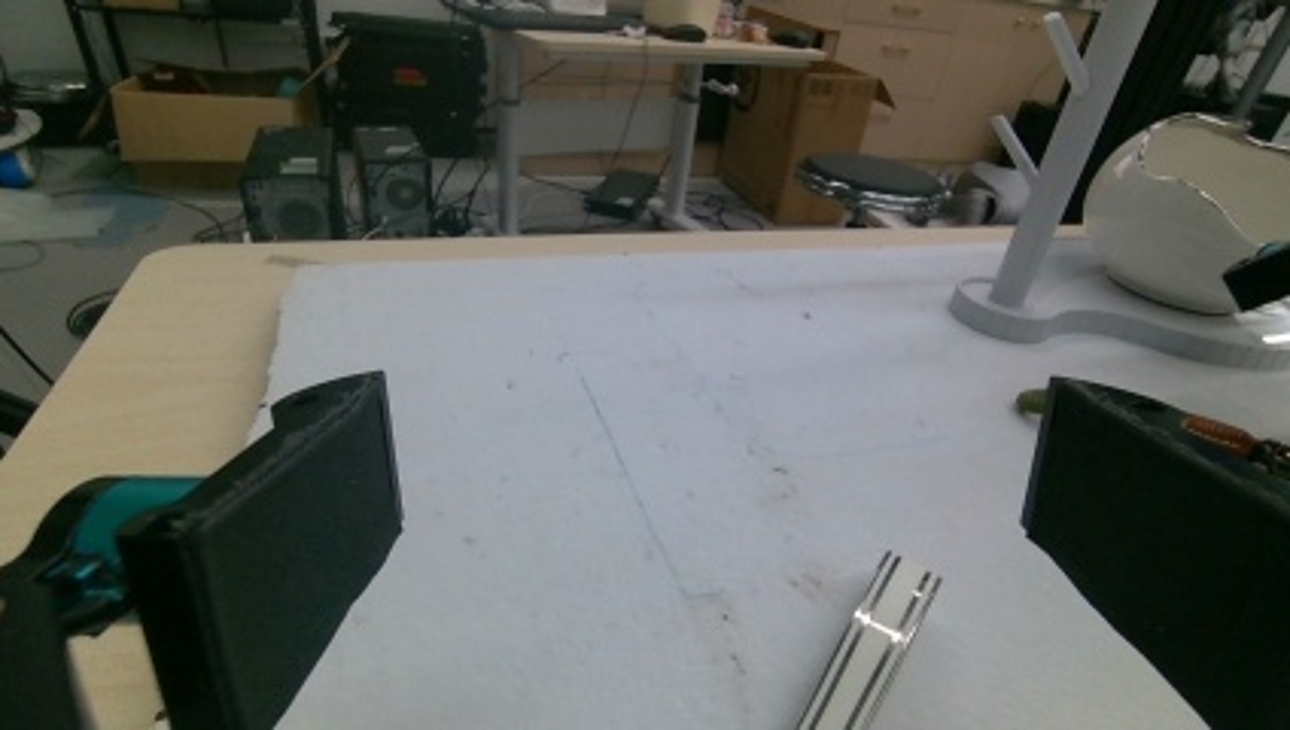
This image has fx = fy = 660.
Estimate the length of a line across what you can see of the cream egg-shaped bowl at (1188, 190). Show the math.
Actual span: about 13.1 cm
Opposite edges: (1144, 296), (1237, 122)
Span in the image = sqrt((1237 - 1144)^2 + (296 - 122)^2) = 197 px
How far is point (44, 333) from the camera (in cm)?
143.0
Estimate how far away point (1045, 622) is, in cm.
21.3
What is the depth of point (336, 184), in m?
1.424
